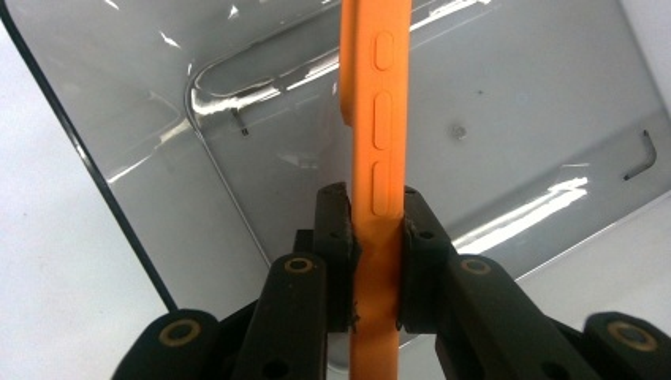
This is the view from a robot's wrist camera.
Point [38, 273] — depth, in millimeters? 157 millimeters
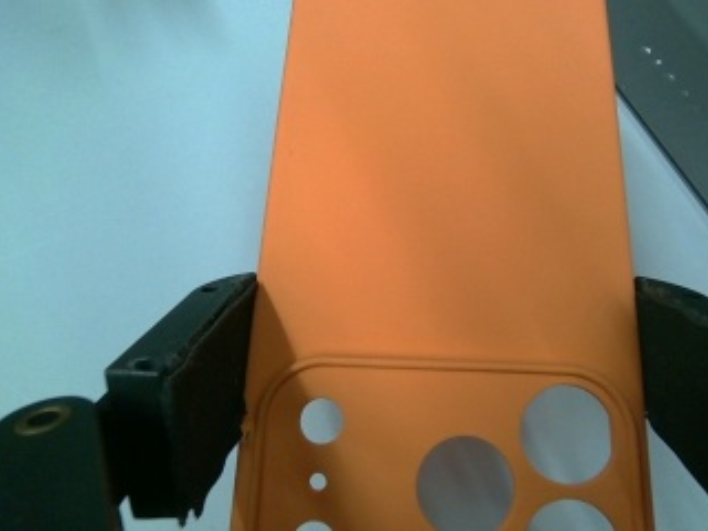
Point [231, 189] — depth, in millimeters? 174 millimeters
